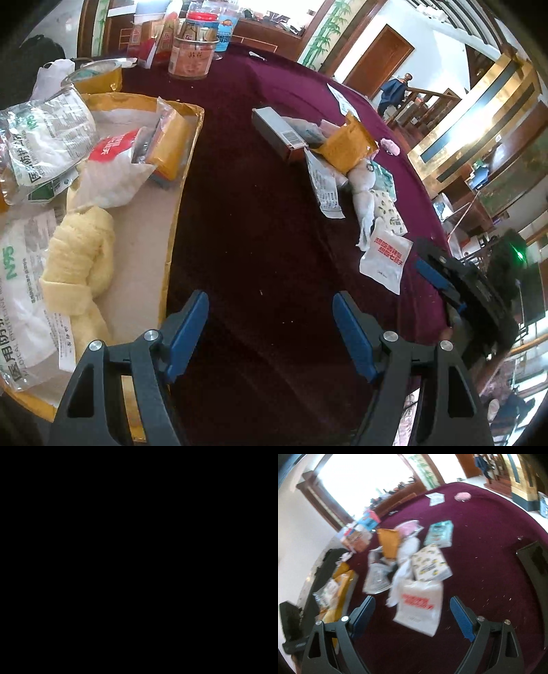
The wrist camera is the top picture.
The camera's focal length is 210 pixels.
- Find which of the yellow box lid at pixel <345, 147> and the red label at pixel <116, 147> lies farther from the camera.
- Comparing the yellow box lid at pixel <345, 147> with the red label at pixel <116, 147>, the object at greater depth is the yellow box lid.
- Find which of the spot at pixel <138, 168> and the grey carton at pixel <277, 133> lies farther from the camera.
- Comparing the spot at pixel <138, 168> with the grey carton at pixel <277, 133>, the object at greater depth is the grey carton at pixel <277, 133>.
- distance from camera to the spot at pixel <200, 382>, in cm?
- Seen from the camera, the spot at pixel <200, 382> lies at a depth of 11.6 cm.
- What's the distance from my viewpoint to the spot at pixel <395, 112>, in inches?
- From the lens, the spot at pixel <395, 112> is about 96.9 in away.
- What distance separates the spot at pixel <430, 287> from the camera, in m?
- The distance from the camera to the spot at pixel <430, 287> is 0.274 m.
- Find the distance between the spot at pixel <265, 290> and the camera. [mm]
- Along the camera's viewing axis, the spot at pixel <265, 290> is 169 mm out.
